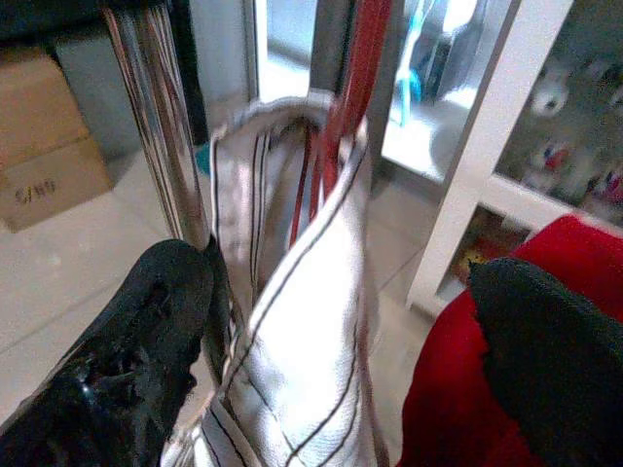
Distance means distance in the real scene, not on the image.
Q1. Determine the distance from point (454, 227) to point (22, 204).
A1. 45.7 inches

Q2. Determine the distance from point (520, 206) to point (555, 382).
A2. 27.2 inches

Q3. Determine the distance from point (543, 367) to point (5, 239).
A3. 55.6 inches

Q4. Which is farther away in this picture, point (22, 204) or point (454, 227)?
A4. point (22, 204)

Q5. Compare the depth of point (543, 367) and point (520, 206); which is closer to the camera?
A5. point (543, 367)

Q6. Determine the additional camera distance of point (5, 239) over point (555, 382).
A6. 41.9 inches

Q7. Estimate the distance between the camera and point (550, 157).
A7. 28.6 inches

